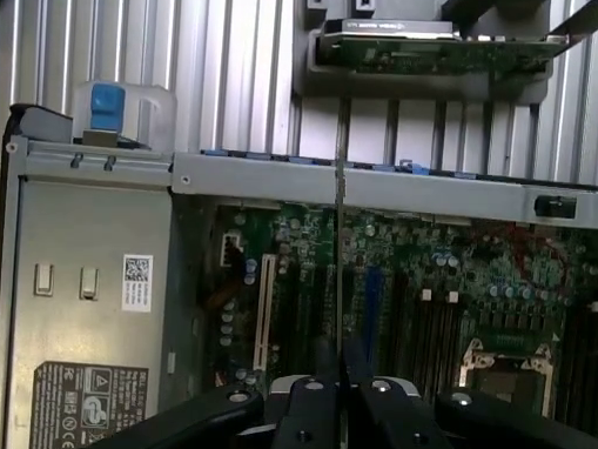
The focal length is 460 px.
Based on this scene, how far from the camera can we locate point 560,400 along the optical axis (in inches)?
14.79

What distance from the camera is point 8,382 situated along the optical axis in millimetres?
205

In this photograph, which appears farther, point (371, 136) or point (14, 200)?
point (371, 136)

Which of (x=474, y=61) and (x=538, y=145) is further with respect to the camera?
(x=538, y=145)

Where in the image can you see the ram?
[341,235]

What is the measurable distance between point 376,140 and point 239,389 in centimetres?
30.0

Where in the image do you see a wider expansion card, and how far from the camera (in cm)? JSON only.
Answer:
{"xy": [441, 49], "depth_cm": 30.4}

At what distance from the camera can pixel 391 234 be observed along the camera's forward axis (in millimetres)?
361

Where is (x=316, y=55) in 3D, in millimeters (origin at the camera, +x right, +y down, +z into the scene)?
(13, -121, 328)

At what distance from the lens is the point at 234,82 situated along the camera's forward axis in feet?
1.19

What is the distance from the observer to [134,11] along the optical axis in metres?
0.36

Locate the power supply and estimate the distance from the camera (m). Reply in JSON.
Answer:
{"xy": [88, 319], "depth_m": 0.206}

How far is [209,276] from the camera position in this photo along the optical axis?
0.33m

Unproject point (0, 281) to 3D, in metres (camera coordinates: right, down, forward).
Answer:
(-0.132, 0.025, 0.202)

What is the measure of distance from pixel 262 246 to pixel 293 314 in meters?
0.06

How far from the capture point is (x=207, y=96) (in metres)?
0.36

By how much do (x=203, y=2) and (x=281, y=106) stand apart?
101mm

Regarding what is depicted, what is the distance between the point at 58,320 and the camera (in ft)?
0.67

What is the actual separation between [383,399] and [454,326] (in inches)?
11.23

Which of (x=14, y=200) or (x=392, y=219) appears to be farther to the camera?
(x=392, y=219)
